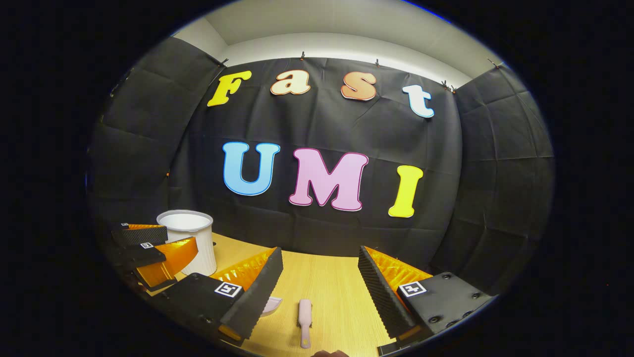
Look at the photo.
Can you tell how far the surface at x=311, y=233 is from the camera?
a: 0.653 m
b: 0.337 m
a
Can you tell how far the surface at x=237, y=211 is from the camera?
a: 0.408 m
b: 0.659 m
b
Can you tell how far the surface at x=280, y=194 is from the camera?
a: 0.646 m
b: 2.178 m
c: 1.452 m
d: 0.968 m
a
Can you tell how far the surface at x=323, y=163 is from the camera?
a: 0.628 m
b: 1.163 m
a
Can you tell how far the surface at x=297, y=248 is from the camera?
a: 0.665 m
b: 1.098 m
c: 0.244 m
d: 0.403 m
a
